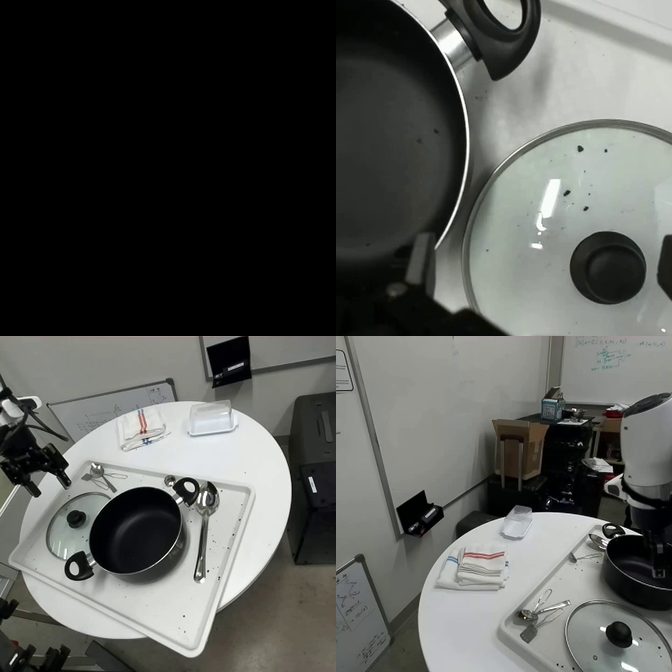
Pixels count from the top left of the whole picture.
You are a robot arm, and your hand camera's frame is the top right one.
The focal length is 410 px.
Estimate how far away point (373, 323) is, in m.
0.110
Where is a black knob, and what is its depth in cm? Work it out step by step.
Pixel: (608, 271)
Opposite edges: (569, 263), (645, 272)
Span in the image = sqrt((645 - 569)**2 + (272 - 263)**2) = 77 px
True span ~ 6.3 cm
Distance from the camera = focal length * true span / span in the image = 410 * 6.3 / 77 = 33.5 cm
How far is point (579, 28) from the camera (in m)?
0.372
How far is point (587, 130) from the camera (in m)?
0.372
